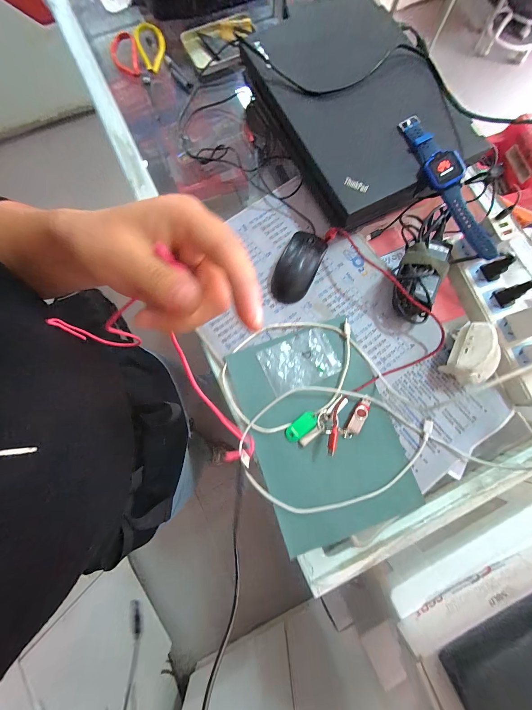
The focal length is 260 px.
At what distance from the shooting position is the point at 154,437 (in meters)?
0.339

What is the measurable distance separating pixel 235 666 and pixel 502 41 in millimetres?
3402

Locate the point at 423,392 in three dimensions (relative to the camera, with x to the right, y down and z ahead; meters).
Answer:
(0.221, 0.052, 0.360)

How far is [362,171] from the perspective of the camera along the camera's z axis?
1.141 ft

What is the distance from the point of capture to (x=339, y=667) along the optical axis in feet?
2.665

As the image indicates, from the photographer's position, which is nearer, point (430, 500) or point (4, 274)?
point (4, 274)

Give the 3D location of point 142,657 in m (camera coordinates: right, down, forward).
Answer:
(-0.430, 1.054, 0.894)

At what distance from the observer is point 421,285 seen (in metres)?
0.340

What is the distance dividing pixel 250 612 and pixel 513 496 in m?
1.206

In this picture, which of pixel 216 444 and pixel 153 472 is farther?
pixel 216 444

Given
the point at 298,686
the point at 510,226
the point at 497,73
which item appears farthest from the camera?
the point at 497,73

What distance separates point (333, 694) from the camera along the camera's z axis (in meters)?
0.754

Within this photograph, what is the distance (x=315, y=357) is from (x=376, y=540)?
0.814 ft

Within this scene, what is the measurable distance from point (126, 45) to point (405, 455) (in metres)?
0.843

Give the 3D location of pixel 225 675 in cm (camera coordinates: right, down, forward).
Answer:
(-14.9, 117.0, 93.6)

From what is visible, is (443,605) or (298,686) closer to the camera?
(443,605)

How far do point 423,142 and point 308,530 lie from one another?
52.9 centimetres

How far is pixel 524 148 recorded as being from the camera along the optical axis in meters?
0.643

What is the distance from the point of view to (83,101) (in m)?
1.318

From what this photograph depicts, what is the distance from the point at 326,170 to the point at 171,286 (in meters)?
0.350

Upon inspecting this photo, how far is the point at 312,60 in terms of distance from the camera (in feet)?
1.213

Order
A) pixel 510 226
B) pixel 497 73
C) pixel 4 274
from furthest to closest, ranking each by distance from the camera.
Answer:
pixel 497 73, pixel 510 226, pixel 4 274

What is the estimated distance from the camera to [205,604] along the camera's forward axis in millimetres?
1135
